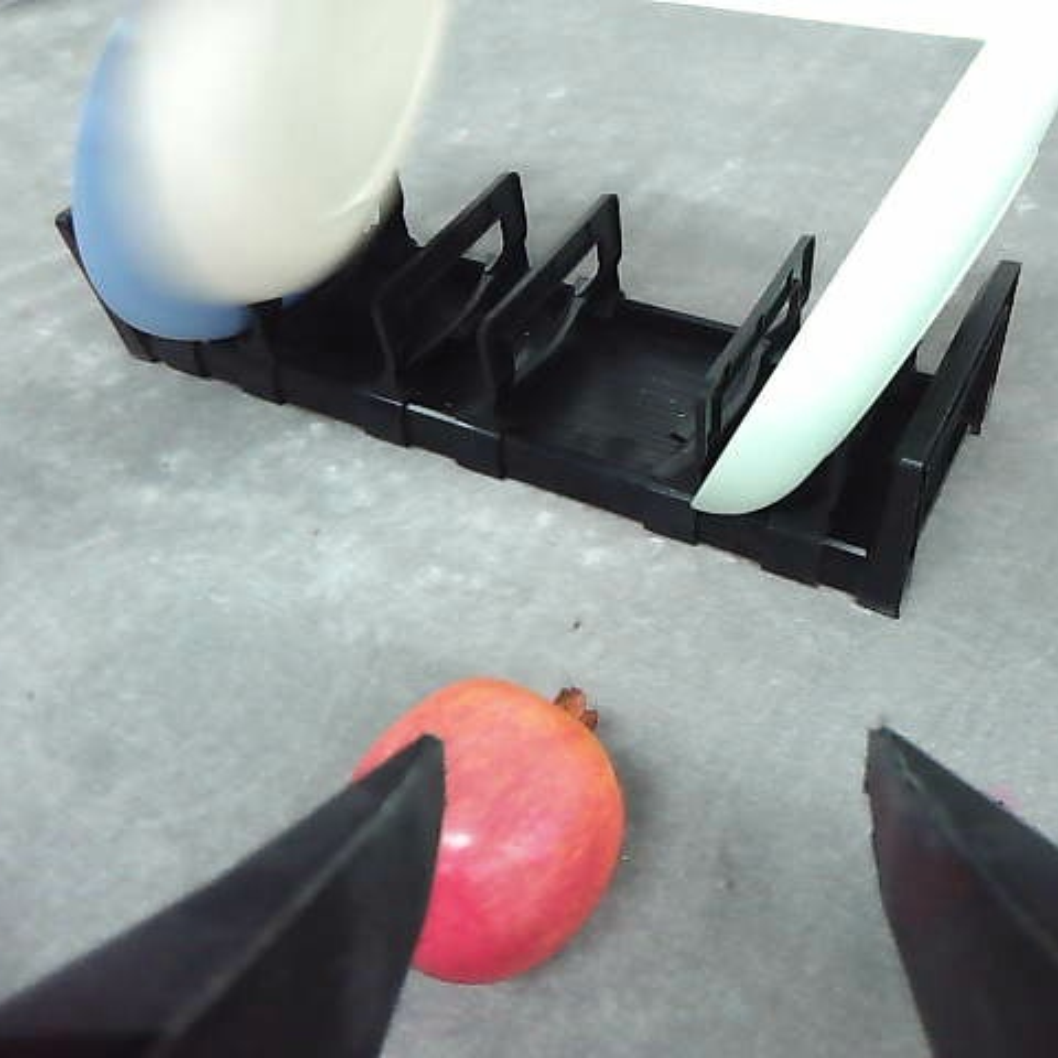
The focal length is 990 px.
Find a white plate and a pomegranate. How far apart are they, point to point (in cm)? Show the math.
White plate: pixel (272, 133), depth ≈ 38.2 cm
Pomegranate: pixel (514, 827), depth ≈ 25.2 cm
Gap in the image plane ≈ 25.1 cm
Depth gap = 38.2 − 25.2 = 13.0 cm
Total distance = √(gap in the image plane² + depth gap²) = √(25.1² + 13.0²) = 28.3 cm
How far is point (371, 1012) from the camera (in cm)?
9.9
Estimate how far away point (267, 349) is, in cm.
44.9
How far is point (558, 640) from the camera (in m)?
0.368
